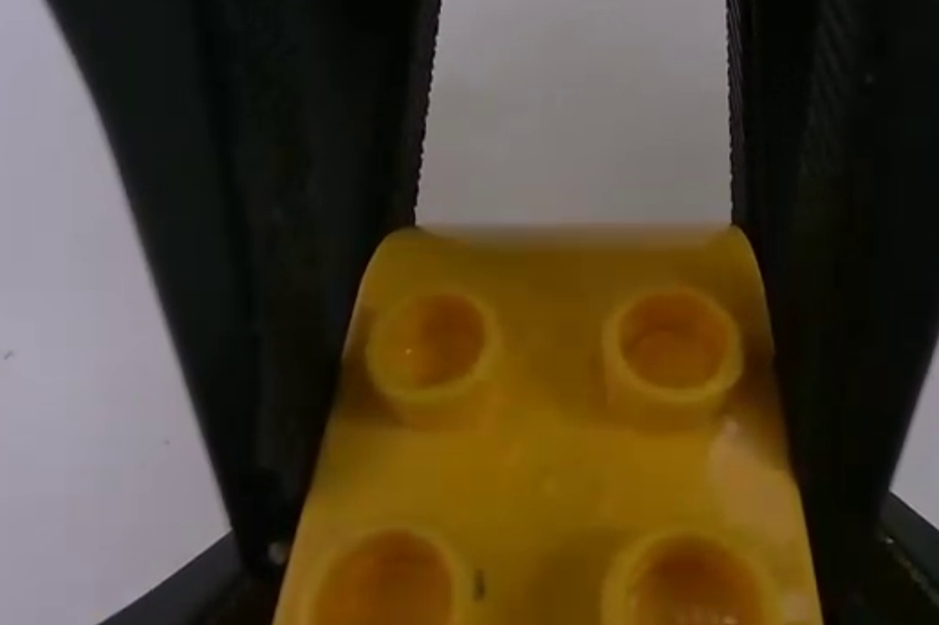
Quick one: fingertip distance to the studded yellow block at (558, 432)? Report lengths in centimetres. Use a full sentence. The distance from the fingertips to the studded yellow block at (558, 432) is 4.7 centimetres.
